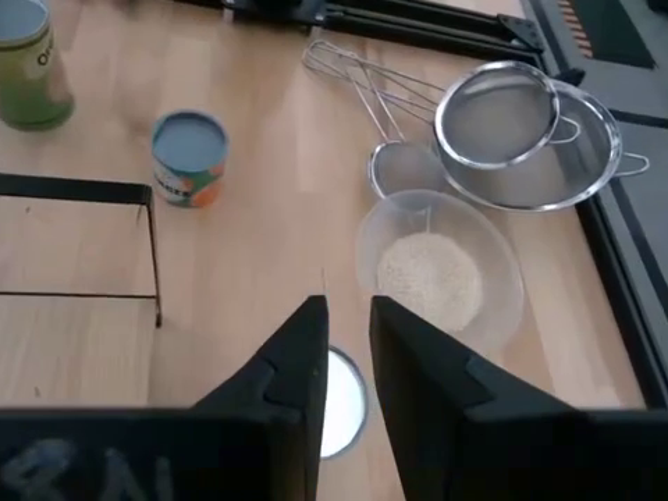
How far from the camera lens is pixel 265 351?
0.250 ft

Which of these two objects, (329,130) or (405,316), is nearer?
(405,316)

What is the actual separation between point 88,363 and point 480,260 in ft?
1.132

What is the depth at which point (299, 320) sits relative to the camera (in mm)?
92

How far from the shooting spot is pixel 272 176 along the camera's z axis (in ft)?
1.461

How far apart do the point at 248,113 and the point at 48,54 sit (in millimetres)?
190

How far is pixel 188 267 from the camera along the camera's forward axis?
37.6 cm

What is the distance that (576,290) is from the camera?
19.29 inches

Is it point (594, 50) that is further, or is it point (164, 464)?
point (594, 50)

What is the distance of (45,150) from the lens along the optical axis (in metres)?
0.386

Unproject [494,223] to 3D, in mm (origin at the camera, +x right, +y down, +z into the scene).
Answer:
(175, -30, 502)

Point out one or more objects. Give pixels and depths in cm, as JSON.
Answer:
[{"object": "white-topped can", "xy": [343, 408], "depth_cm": 26.5}, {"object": "metal strainer", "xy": [517, 117], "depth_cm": 48.6}]

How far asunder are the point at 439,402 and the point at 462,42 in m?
0.633

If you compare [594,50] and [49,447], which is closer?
[49,447]

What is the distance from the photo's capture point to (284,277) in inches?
15.70

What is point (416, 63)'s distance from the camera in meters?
0.588

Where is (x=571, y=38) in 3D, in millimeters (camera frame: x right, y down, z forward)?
(1206, -1081, 2347)

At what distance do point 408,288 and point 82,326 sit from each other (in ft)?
0.879
